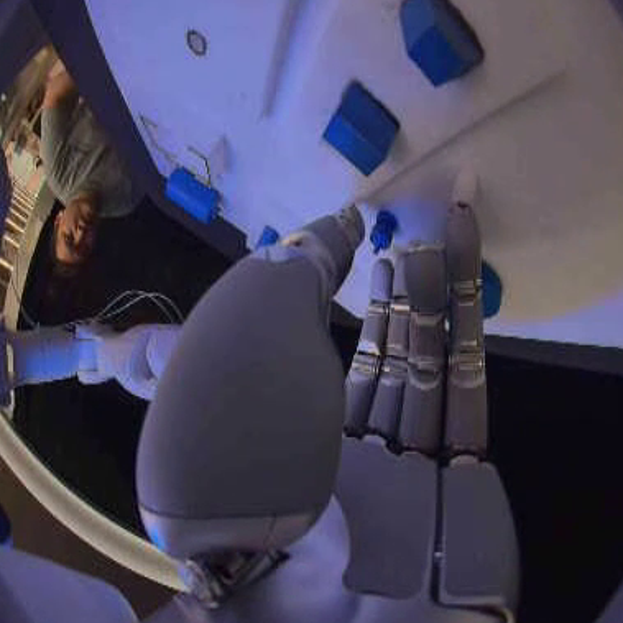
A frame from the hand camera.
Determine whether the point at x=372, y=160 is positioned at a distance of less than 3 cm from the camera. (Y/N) N
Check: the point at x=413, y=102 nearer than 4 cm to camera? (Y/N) N
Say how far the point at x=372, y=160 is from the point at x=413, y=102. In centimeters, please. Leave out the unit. 2.2
